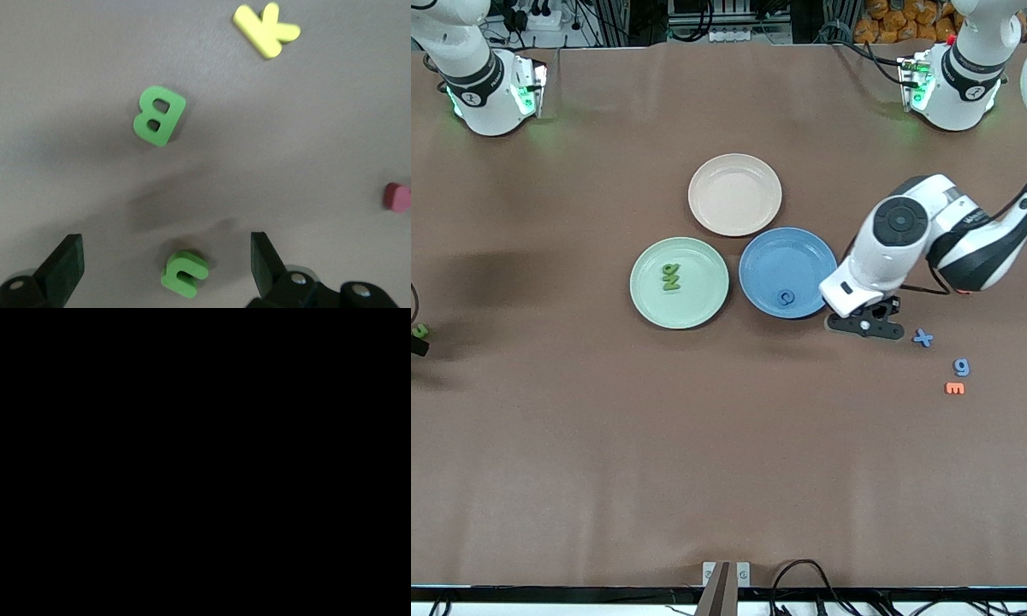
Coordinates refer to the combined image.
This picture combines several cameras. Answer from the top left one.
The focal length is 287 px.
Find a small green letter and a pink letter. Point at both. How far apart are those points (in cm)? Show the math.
Small green letter: at (185, 273), depth ≈ 18.0 cm
Pink letter: at (401, 196), depth ≈ 17.0 cm
Difference across the image ≈ 13.9 cm
Depth difference = 18.0 − 17.0 = 1.0 cm
Straight-line distance = √(difference across the image² + depth difference²) = √(13.9² + 1.0²) = 13.9 cm
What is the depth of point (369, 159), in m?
0.17
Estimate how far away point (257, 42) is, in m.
0.15
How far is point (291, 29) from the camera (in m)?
0.15
